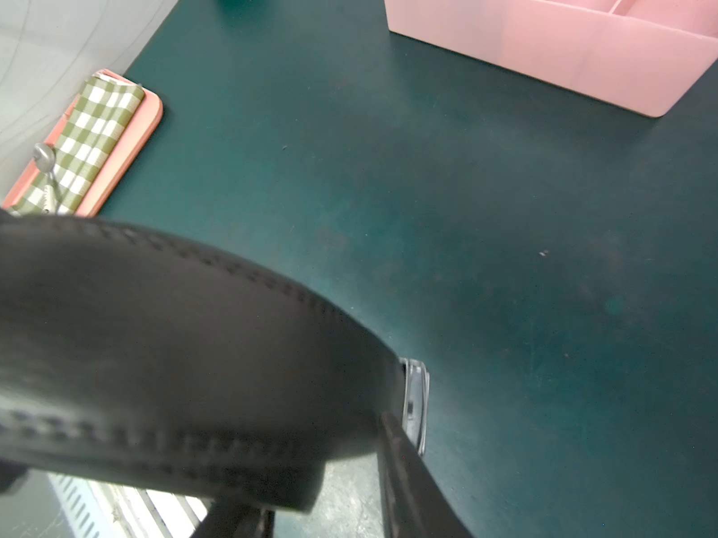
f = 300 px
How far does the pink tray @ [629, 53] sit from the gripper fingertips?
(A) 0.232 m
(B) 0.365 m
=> B
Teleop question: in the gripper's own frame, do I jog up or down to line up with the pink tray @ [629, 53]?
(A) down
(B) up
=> B
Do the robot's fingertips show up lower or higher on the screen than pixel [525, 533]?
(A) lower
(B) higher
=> B
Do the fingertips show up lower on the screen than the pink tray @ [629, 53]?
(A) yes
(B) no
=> A
